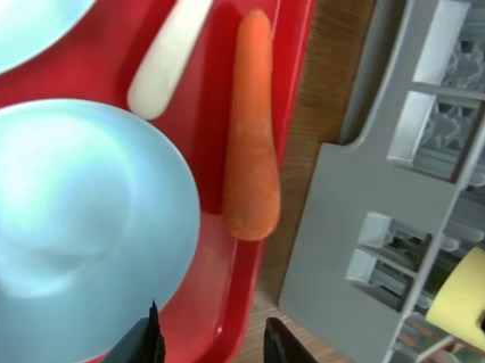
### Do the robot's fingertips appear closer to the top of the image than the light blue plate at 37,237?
no

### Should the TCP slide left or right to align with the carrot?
right

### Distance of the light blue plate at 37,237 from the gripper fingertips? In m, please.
0.123 m

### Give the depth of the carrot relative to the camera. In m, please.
0.218 m

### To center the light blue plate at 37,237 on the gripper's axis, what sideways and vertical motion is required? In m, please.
left by 0.086 m, then down by 0.021 m

